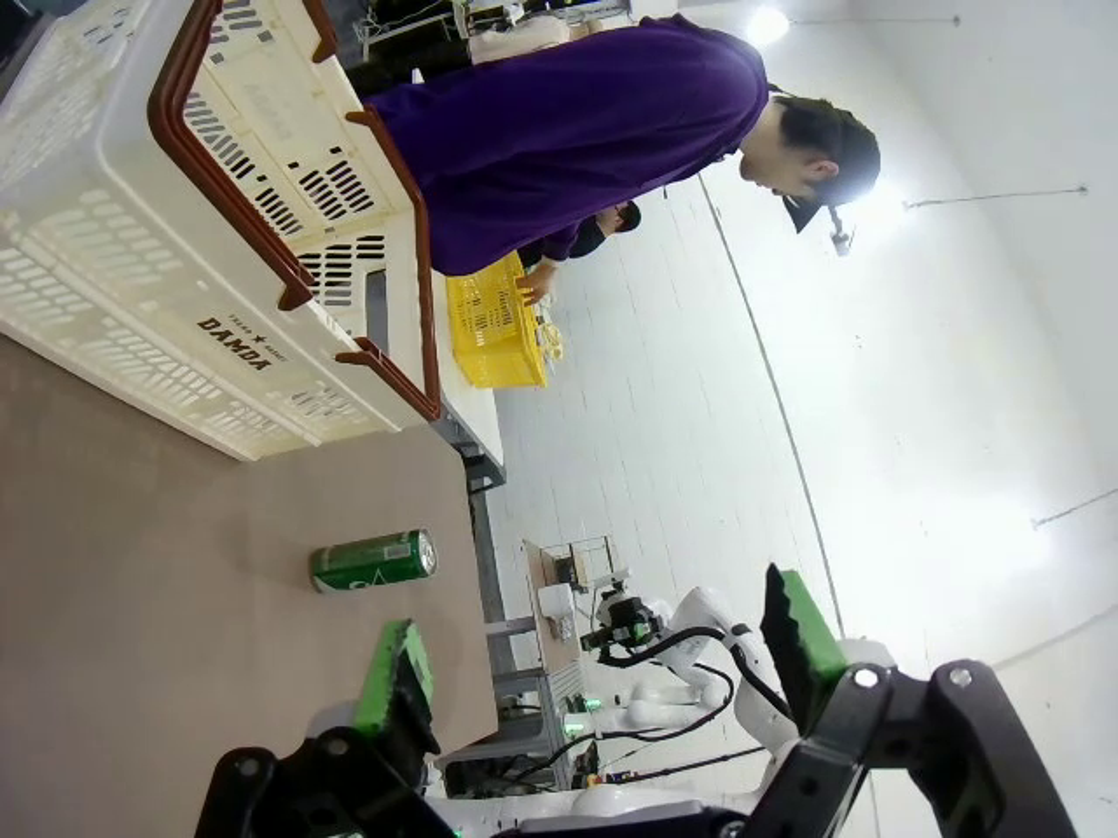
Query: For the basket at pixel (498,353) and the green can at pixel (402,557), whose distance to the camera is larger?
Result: basket
